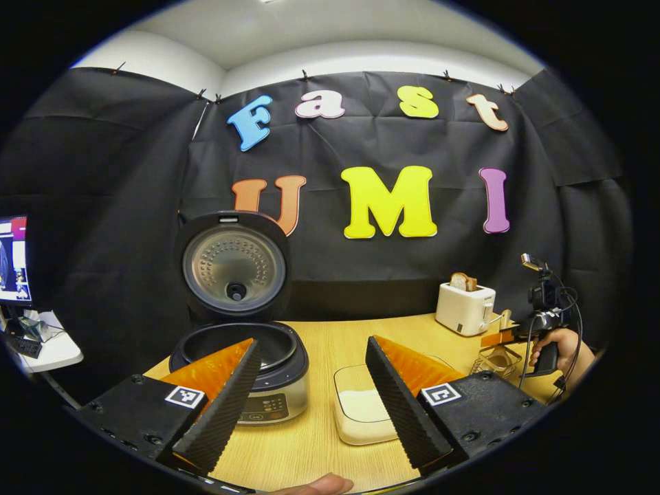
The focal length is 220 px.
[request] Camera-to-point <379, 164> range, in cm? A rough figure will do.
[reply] The camera is separated from point <379, 164> by 68 centimetres.
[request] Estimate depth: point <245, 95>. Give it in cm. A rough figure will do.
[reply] In this image, the depth of point <245, 95> is roughly 80 centimetres.
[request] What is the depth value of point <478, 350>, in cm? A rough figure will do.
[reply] The camera's distance to point <478, 350> comes out to 39 centimetres.
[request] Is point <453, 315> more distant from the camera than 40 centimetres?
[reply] Yes
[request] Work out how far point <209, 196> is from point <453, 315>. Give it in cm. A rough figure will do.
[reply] Point <453, 315> lies at a distance from point <209, 196> of about 101 centimetres.
